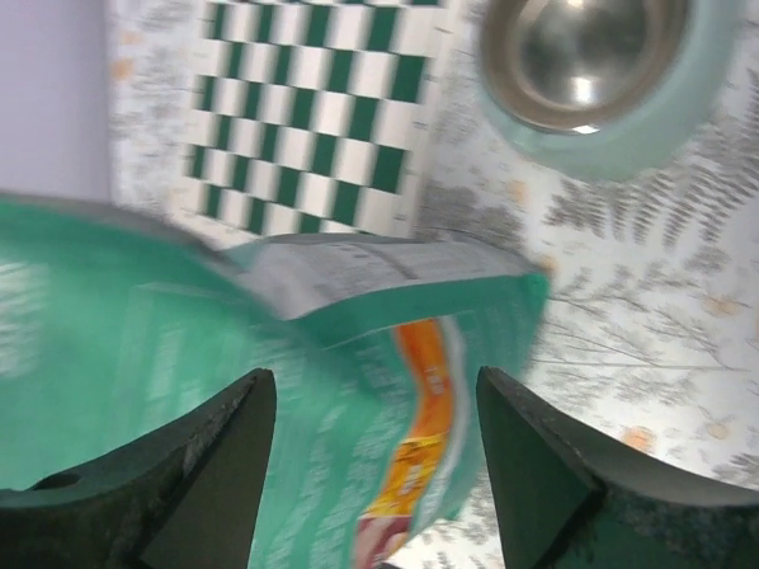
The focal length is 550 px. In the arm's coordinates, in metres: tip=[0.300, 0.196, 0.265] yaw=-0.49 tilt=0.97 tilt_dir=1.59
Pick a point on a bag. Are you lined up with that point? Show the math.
Bag: at (46, 323)
Spot straight below the gripper: (613, 314)
Error right in the image ≈ -0.098 m
Error up in the image ≈ 0.014 m
Image right, in the arm's axes = (cos(yaw), sin(yaw)) = (cos(-0.49), sin(-0.49)) = (0.882, -0.471)
Image up, in the arm's axes = (-sin(yaw), cos(yaw)) = (0.471, 0.882)
Move = error right × image right + error up × image up = -0.098 × (0.882, -0.471) + 0.014 × (0.471, 0.882) = (-0.080, 0.059) m
Target = tip + move = (0.300, 0.196) + (-0.080, 0.059) = (0.220, 0.255) m
Distance to move = √((-0.080)² + 0.059²) = 0.099 m
Lined up (within 0.02 m)? 0.099 ≥ 0.02, so no
